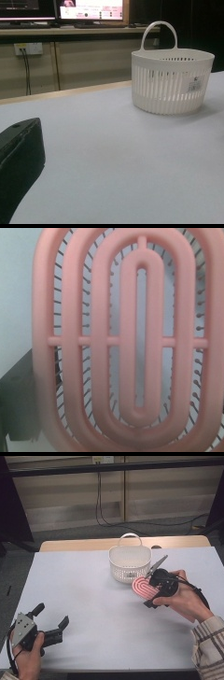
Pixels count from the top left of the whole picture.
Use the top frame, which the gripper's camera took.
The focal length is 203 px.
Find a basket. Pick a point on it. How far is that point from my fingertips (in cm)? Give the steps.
Where the fingertips would meet: pixel (136, 125), depth: about 11.4 cm
Basket: pixel (172, 79), depth: about 34.0 cm
Ahead = object depth - fingertip depth = 34.0 - 11.4 = 22.6 cm
Right of the fingertips: about 7.9 cm
Down from the fingertips: about -6.2 cm
Straight-line distance = sqrt(ahead^2 + right^2 + down^2) = sqrt(22.6^2 + 7.9^2 + (-6.2)^2) = 24.7 cm
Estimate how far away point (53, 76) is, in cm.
148.0
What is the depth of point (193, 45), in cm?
127.8
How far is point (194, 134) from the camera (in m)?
0.315
